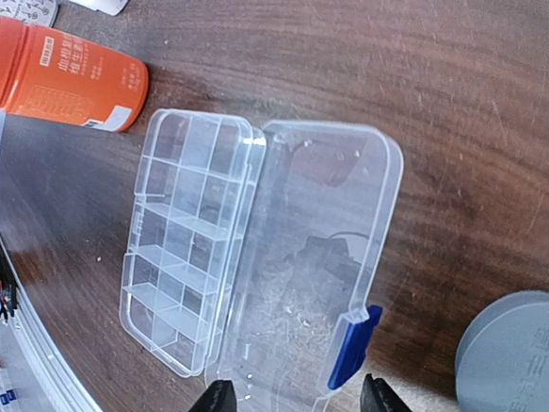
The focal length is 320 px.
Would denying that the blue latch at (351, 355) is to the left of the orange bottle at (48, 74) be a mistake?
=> no
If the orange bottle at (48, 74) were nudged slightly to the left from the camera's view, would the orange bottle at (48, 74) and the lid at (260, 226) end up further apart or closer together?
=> further apart
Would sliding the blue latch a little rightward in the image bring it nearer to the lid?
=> no
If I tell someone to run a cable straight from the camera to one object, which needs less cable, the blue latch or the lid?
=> the blue latch
